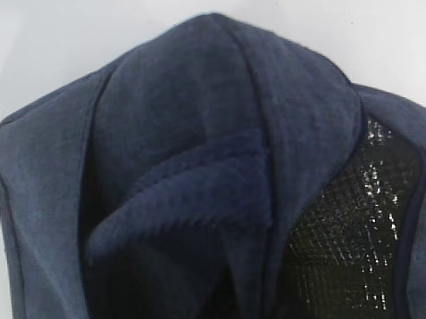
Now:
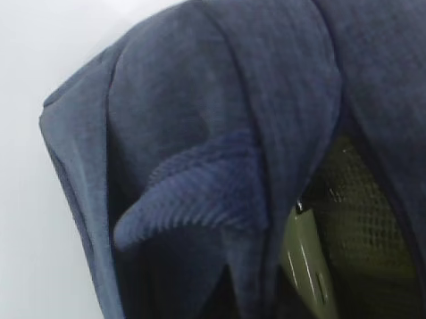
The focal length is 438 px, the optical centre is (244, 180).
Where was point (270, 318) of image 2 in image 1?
on the gripper
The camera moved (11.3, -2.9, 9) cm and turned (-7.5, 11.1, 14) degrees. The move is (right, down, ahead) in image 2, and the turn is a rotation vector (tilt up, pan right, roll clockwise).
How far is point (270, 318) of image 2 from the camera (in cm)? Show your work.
In image 1: it moves with the camera, so can't triangulate
Estimated depth ≈ 8.9 cm
